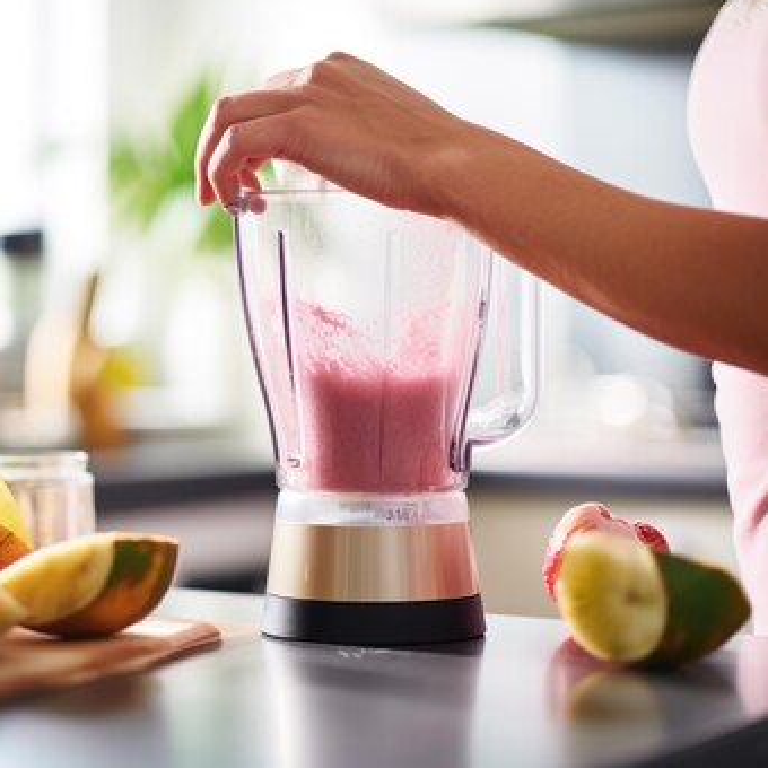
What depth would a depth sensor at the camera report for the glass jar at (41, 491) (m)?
about 2.21 metres
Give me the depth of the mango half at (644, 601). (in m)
about 1.70 metres
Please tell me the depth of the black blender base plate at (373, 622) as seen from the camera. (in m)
about 1.85 metres
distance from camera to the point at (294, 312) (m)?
about 1.95 metres
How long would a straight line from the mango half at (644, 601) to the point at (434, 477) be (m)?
about 0.26 metres
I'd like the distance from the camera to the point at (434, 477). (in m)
about 1.91 metres
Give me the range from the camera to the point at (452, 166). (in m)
about 1.78 metres
